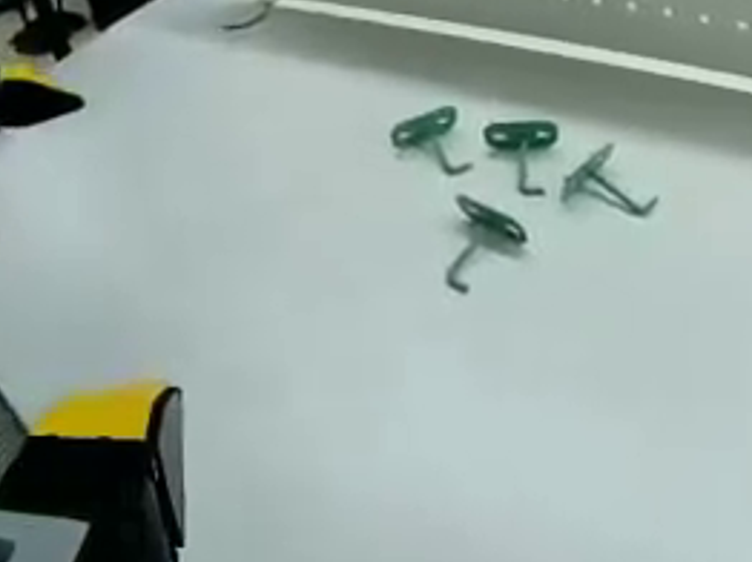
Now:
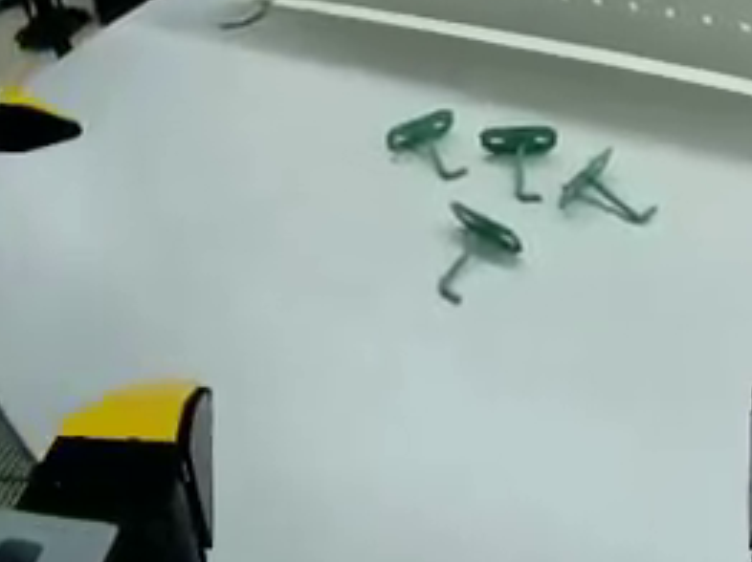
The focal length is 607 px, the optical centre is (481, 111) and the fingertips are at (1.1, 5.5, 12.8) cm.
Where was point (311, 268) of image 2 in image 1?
[317, 262]
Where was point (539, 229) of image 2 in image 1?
[543, 221]
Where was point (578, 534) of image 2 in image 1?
[588, 521]
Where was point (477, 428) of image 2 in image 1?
[486, 417]
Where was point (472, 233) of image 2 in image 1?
[477, 225]
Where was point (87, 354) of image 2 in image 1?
[87, 348]
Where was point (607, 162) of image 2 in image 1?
[608, 156]
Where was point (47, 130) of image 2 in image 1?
[53, 103]
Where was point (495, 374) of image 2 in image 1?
[502, 363]
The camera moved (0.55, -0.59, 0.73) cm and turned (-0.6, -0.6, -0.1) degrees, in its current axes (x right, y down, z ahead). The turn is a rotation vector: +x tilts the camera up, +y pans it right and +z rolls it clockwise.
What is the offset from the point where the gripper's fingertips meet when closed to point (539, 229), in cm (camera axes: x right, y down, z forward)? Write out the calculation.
Match in image 1: (543, 221)
Lens distortion: small
Corrected for the turn = (543, 221) rotated by (0.6, 0.6, 0.1) degrees = (549, 215)
Parallax in y = 215 - 229 = -14 px
Pixels from centre = 215 - 111 = 104 px
Depth = (focal length * move down - pixels from centre * move ahead) / parallax = (607 * (-0.59) - 104 * 0.73) / (-14) = (-358.13 - 75.92) / (-14) = -434.05 / (-14) = 31.0 cm
Right of the camera = (x - centre x) * depth / focal length = (539 - 481) * 31.0 / 607 = 3.0 cm
Down from the camera = (y - centre y) * depth / focal length = (229 - 111) * 31.0 / 607 = 6.0 cm
Offset = (right, down, depth) - fingertips = (3.0, 6.0, 31.0) - (1.1, 5.5, 12.8) = (1.9, 0.5, 18.2) cm
If I closed now, would that point be between the fingertips? no
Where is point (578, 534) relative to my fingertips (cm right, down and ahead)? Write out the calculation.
Match in image 1: (588, 521)
Lens distortion: too large to triangulate
Depth: about 17.9 cm
Right of the camera: about 3.5 cm
Down from the camera: about 15.4 cm
Offset = (right, down, depth) - fingertips = (3.5, 15.4, 17.9) - (1.1, 5.5, 12.8) = (2.4, 9.9, 5.1) cm
If I closed now, would that point be between the fingertips? no
